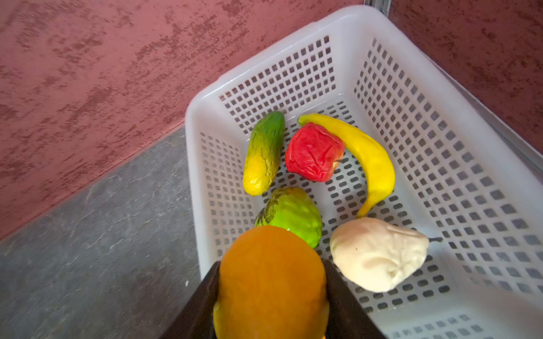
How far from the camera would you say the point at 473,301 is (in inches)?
7.31

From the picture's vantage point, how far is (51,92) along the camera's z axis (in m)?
0.296

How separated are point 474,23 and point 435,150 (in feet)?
0.674

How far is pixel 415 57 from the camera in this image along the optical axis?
180 mm

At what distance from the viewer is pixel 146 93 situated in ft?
1.168

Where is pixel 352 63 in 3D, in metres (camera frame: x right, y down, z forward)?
(0.115, -0.129, 0.260)

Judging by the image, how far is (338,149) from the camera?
0.229 m

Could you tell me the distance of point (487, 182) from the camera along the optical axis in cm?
14.8

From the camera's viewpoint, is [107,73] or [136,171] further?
[136,171]

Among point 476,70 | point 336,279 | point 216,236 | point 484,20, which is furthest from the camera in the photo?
point 476,70

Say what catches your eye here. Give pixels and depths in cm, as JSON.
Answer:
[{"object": "white basket", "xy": [440, 97], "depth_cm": 16.4}, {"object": "banana", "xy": [367, 155], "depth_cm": 23.3}, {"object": "orange fruit", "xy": [271, 282], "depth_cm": 7.2}]

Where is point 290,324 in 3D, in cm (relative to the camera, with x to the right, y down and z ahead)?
(0.8, 5.2, 6.5)

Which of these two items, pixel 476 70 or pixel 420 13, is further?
pixel 420 13

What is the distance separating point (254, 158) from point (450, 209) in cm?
21.8

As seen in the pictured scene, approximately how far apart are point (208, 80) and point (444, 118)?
0.367 meters

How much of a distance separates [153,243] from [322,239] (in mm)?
297

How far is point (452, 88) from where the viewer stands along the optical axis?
0.523ft

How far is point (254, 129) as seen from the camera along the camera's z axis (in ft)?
0.941
